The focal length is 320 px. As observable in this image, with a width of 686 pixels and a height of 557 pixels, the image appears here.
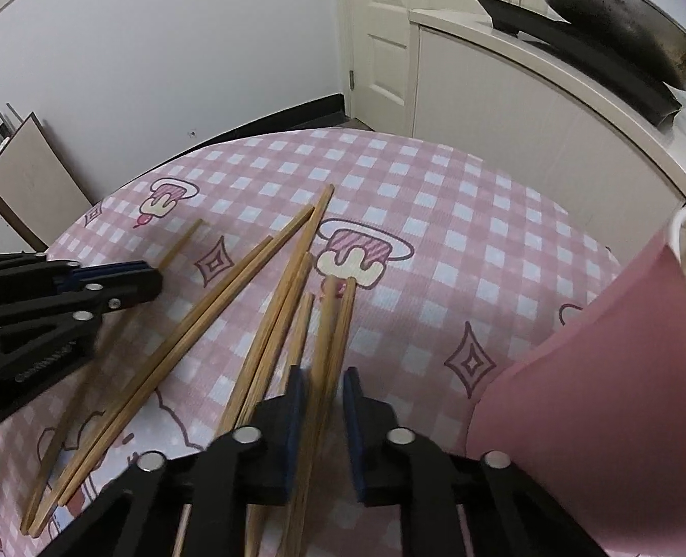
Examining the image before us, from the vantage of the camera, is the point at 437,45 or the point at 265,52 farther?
the point at 265,52

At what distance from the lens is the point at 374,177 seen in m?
0.199

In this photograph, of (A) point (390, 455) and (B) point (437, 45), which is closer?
(A) point (390, 455)

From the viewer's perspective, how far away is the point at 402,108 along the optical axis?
1.172m

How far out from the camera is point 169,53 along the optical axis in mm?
895

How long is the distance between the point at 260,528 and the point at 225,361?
78 mm

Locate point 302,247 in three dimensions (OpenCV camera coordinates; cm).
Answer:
(-2.1, -1.7, 16.6)

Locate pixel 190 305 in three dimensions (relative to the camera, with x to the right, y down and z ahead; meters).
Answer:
(-0.080, 0.014, 0.153)

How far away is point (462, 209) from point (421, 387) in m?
0.111

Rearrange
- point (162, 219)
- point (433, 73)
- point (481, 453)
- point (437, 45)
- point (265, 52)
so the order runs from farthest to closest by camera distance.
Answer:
point (265, 52) > point (433, 73) > point (437, 45) > point (162, 219) > point (481, 453)

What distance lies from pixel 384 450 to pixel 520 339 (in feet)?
0.328

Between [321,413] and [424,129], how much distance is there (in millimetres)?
447

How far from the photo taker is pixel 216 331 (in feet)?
0.474

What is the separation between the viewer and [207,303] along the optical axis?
0.152 m

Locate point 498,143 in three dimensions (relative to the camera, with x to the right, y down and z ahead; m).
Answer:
(0.191, -0.166, 0.328)

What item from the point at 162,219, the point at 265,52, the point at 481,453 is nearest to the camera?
the point at 481,453

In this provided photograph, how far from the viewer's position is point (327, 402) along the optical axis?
12.4 cm

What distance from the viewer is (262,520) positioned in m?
0.097

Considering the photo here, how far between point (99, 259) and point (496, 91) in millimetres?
419

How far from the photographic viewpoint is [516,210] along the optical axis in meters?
0.180

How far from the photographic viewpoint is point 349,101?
1454mm

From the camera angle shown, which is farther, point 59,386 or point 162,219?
point 162,219
